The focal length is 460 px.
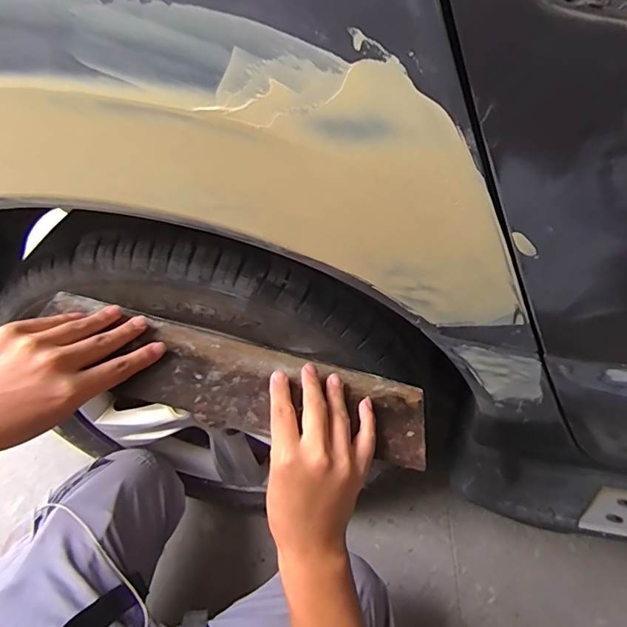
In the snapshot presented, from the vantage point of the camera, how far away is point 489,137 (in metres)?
0.300

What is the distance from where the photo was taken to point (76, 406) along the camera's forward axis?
36.9cm

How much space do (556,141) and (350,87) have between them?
13.6 cm

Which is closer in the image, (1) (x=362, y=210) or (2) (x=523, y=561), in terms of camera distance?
(1) (x=362, y=210)

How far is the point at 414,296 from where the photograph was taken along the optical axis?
15.90 inches

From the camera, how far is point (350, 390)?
0.450 metres

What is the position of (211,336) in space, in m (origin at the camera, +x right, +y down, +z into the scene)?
(-0.099, 0.022, 0.446)

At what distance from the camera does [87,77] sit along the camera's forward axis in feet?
0.996

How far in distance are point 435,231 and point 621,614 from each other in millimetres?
972

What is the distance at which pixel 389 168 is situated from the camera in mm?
323

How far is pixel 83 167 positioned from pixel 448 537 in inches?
37.08

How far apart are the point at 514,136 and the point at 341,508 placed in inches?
11.92

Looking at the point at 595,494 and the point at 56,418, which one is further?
the point at 595,494

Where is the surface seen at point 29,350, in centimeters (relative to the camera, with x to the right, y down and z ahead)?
(-21.0, 2.8, 34.0)

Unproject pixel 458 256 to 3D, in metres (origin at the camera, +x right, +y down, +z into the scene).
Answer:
(0.114, -0.045, 0.363)

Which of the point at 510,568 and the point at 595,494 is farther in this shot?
the point at 510,568

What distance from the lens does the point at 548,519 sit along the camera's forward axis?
2.249ft

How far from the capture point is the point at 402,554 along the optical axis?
923 mm

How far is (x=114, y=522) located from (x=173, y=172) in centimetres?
53.7

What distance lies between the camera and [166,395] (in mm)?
396

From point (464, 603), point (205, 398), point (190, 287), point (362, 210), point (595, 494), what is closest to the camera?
point (362, 210)

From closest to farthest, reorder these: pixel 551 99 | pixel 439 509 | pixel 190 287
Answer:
pixel 551 99 < pixel 190 287 < pixel 439 509

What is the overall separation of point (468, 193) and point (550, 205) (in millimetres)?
58
